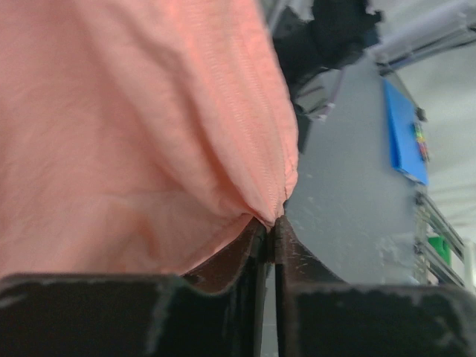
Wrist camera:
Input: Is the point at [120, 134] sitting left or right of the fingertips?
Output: left
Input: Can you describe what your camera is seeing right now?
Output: I see a piece of soft fabric close to the dark fingers of my gripper, with a grey surface and some blurry objects behind it.
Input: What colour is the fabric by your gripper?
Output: It is a pinkish-peach colour.
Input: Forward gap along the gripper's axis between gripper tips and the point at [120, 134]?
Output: about 5.0 cm
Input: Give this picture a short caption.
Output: A robot gripper at a piece of pink cloth above a grey surface.
